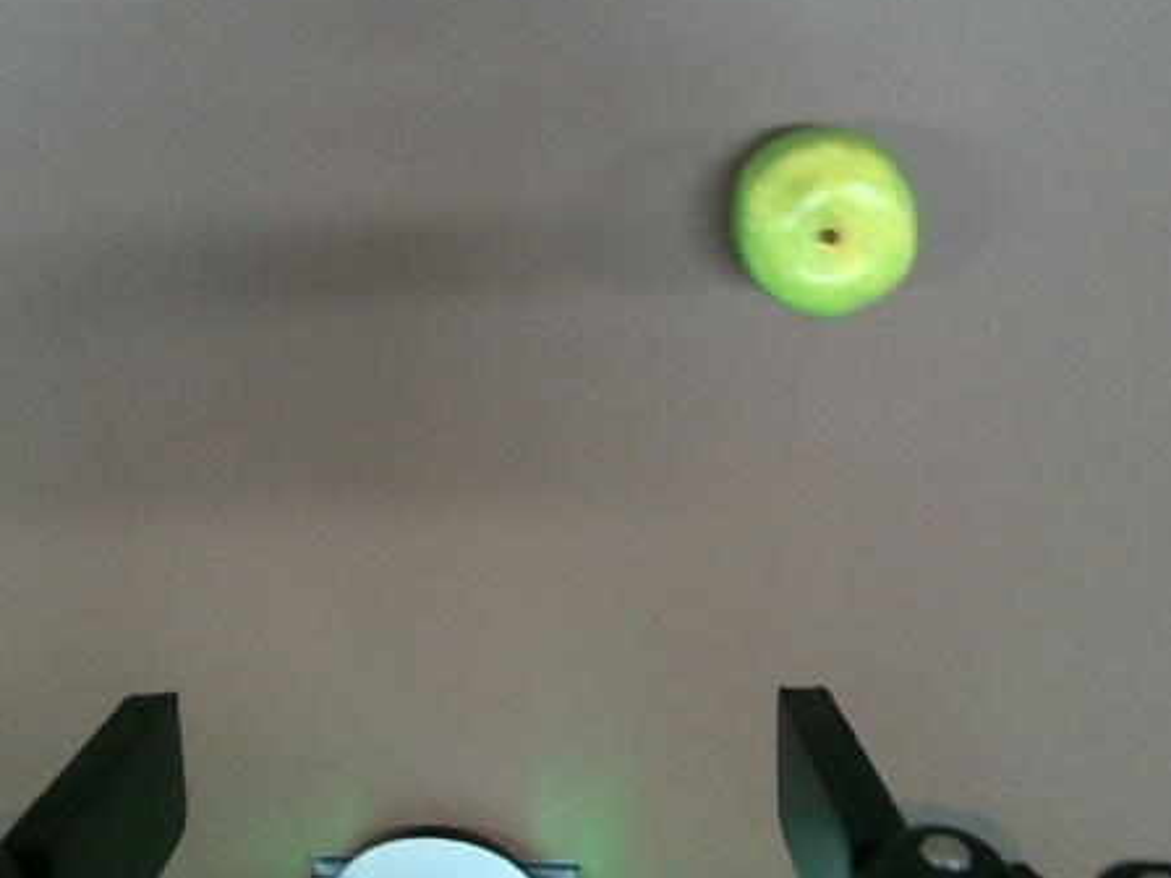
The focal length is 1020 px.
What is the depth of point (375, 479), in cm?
56.3
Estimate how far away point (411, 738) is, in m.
0.647
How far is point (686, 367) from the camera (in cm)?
52.3
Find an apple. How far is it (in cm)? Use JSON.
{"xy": [822, 205], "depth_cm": 42.5}
